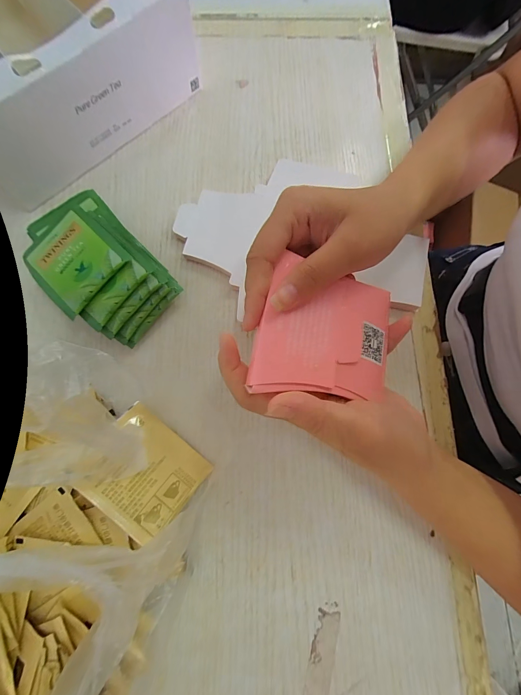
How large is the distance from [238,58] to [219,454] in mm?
394

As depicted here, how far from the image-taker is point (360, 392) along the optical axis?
173 millimetres

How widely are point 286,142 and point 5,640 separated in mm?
434

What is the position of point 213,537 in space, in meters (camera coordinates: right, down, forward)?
(-0.035, 0.139, 0.221)

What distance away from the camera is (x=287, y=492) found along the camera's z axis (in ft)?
0.755

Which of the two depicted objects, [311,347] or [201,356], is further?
[201,356]

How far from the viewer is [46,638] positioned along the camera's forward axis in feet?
0.582

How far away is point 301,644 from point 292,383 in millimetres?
193

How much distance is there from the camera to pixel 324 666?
206 mm

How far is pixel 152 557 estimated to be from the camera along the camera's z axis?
0.144m

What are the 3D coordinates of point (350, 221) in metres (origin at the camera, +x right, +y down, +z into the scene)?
(0.049, -0.068, 0.163)

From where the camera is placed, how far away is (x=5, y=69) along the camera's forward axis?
20.5 cm

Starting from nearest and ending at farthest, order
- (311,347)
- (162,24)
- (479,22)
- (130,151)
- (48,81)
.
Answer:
(311,347), (48,81), (162,24), (130,151), (479,22)

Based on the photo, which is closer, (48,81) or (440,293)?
(48,81)

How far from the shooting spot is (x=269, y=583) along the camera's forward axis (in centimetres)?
21.7

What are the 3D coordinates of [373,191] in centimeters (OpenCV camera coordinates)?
(6.8, -9.3, 18.0)

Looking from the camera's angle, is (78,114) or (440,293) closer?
(78,114)

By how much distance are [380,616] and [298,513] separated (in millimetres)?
87

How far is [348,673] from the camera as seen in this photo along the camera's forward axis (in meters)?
0.205

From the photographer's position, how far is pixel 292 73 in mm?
316

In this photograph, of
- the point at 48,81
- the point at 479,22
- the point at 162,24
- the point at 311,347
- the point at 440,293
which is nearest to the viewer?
the point at 311,347

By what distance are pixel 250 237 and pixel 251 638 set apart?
0.301m

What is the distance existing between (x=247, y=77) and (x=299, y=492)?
40.1cm
